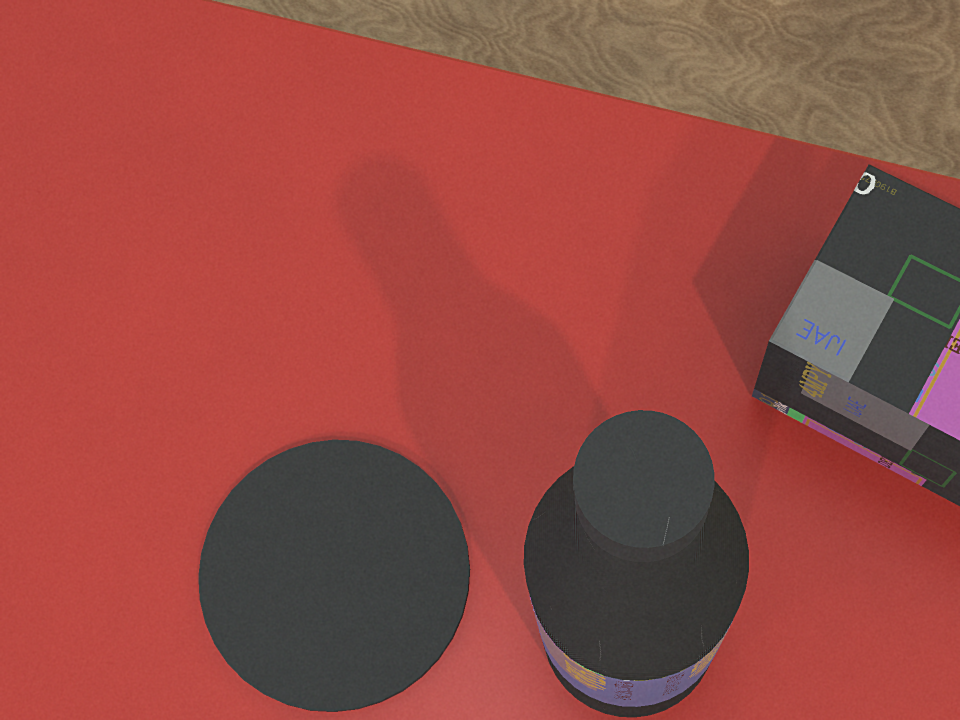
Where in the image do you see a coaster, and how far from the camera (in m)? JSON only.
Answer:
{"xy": [334, 575], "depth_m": 0.577}

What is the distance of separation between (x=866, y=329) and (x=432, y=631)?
7.10 inches

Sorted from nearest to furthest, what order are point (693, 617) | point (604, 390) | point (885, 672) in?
point (693, 617)
point (885, 672)
point (604, 390)

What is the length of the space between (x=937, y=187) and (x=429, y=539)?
0.229 metres

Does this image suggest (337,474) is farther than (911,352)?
Yes

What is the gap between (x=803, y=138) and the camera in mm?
1274

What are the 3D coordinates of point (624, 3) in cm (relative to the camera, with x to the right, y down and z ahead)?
(10.2, -25.3, 115.9)

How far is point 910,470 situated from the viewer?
56.4cm

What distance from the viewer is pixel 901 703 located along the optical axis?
0.553 meters

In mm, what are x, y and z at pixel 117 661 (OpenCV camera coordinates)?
(-128, 106, 577)

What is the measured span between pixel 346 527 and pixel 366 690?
5.8cm

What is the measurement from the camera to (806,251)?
0.604 metres

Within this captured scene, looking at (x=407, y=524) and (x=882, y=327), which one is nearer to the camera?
(x=882, y=327)

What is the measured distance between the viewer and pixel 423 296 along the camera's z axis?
2.000 ft

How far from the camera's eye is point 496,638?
570 millimetres

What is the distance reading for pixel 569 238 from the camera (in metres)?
0.612

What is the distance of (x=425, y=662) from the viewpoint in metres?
0.565

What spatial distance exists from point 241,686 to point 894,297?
25.9 cm
